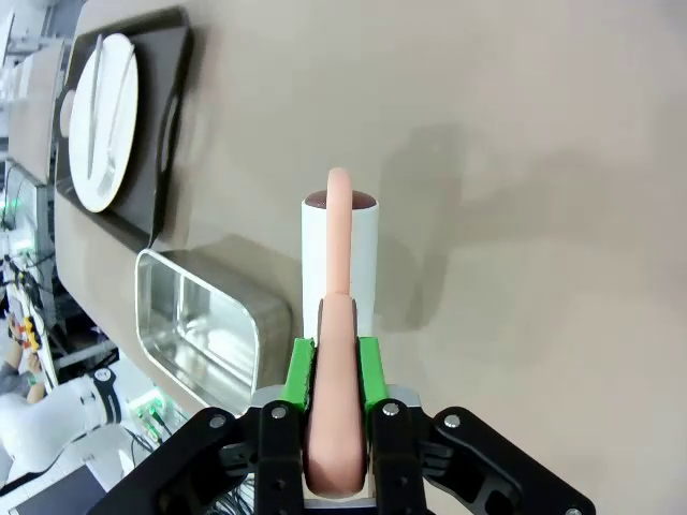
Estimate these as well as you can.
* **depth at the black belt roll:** not visible
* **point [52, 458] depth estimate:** 0.503 meters
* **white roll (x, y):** [364, 258]
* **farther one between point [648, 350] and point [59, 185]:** point [59, 185]
